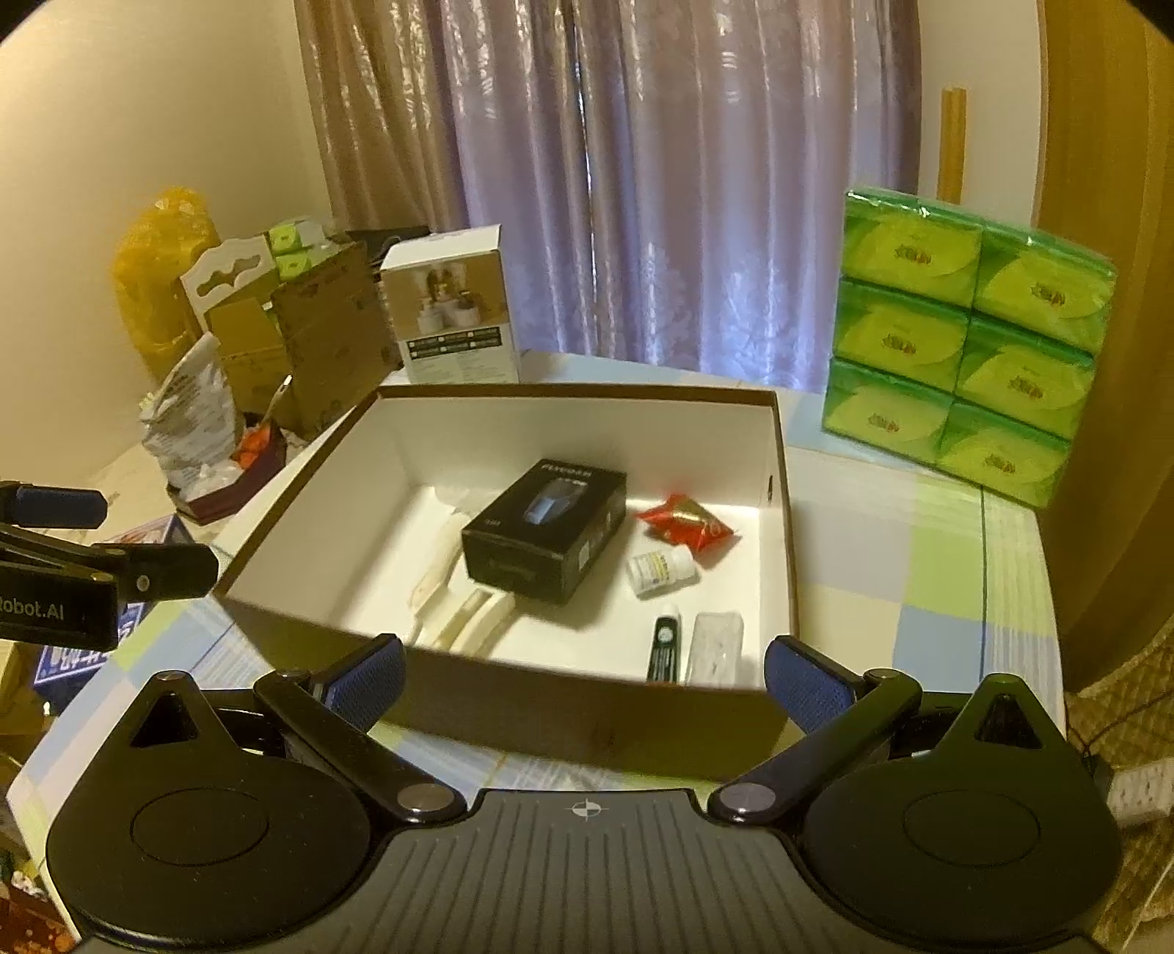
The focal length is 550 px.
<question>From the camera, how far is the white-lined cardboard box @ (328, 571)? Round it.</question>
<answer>Its depth is about 41 cm.</answer>
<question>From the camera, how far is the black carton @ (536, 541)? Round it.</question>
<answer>Its depth is about 36 cm.</answer>
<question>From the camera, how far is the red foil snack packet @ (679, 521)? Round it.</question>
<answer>Its depth is about 43 cm.</answer>
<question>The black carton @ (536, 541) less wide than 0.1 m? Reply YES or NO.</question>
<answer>YES.</answer>
